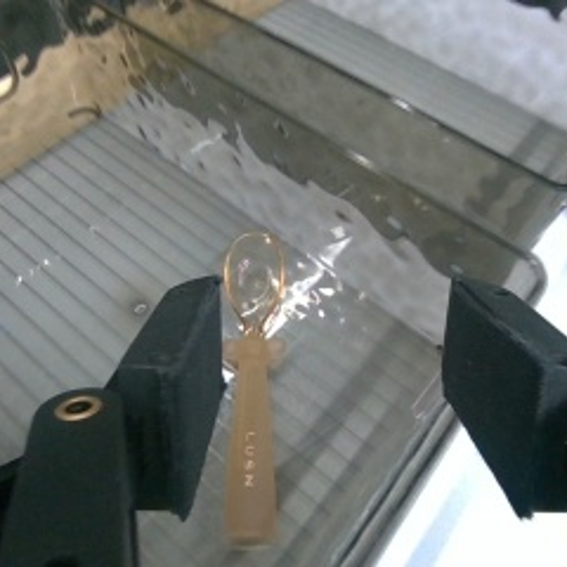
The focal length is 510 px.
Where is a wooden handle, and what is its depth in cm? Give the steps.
Pixel: (251, 494)
Endpoints: (230, 440), (272, 440)
Span in pixels = 272 - 230 = 42 px
Actual span: about 1.6 cm
Depth = focal length * actual span / span in pixels = 510 * 1.6 / 42 = 19.4 cm
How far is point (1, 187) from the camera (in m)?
0.268
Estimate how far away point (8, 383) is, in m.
0.211
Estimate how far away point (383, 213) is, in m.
0.202
